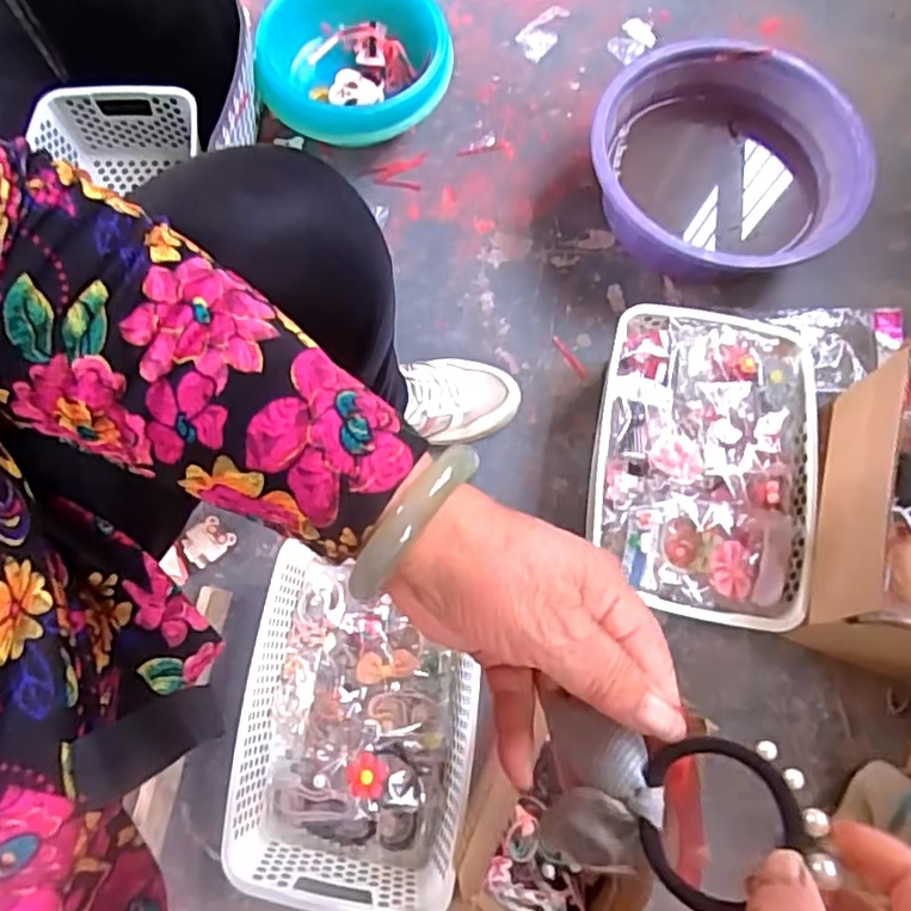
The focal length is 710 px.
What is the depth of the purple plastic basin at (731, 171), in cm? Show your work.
Endpoints: (589, 155), (876, 155)
True size ≈ 32.3 cm
Size in pixels = 876 - 589 = 287 px
Distance = focal length * true size / size in pixels = 710 * 32.3 / 287 = 79.9 cm
